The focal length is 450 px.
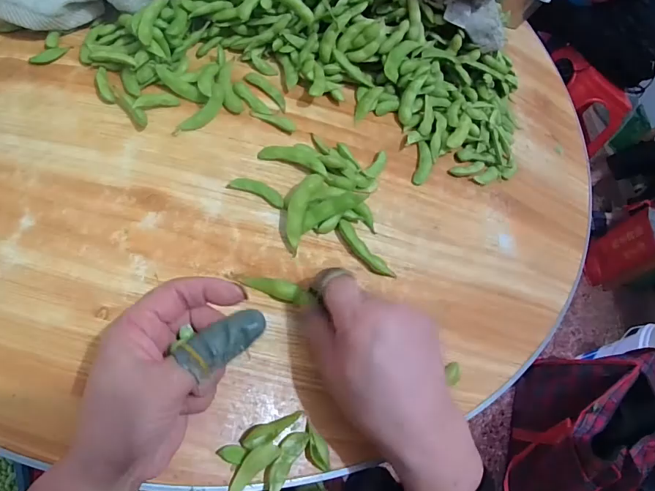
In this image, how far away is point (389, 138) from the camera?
434 mm

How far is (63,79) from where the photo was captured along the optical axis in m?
0.333

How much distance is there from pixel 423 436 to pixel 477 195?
0.280m

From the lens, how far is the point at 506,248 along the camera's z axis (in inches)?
17.49

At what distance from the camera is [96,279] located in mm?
281

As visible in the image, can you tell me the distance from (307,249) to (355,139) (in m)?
0.130

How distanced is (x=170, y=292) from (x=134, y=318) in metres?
0.027

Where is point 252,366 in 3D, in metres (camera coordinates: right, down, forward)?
(-0.051, 0.084, 0.301)

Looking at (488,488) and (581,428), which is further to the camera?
(581,428)

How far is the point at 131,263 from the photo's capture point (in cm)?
29.5

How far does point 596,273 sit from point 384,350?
167.2 cm

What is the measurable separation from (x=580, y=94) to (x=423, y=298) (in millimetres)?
1550

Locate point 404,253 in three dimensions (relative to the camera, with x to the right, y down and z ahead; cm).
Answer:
(6.8, 0.6, 38.9)

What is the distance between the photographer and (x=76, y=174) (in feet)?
1.006

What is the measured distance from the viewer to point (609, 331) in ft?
5.317

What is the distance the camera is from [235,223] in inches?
13.36

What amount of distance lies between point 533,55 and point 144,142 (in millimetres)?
667

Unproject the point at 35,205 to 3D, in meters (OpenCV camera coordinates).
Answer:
(-0.215, -0.034, 0.284)

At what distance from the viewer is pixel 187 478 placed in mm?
255
